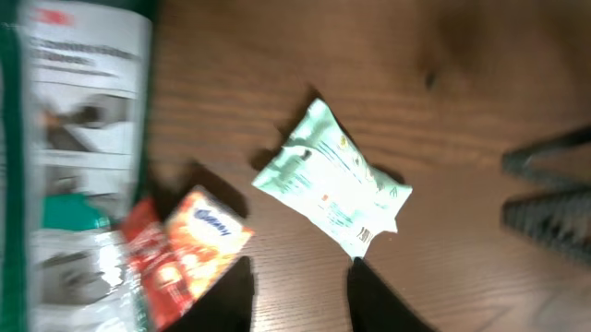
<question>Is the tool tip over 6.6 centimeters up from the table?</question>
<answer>yes</answer>
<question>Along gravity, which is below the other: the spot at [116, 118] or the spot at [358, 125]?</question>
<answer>the spot at [358, 125]</answer>
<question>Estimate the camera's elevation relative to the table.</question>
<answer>23.8 centimeters</answer>
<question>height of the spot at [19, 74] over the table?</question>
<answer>2.2 centimeters</answer>
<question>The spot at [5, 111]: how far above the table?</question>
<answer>2.0 centimeters</answer>
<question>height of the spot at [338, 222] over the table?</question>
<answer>3.0 centimeters</answer>
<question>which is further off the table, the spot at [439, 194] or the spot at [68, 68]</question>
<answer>the spot at [68, 68]</answer>
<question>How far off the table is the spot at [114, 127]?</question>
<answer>3.3 centimeters</answer>
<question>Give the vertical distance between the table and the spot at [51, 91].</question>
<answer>2.6 centimeters</answer>
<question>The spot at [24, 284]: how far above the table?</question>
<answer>2.6 centimeters</answer>
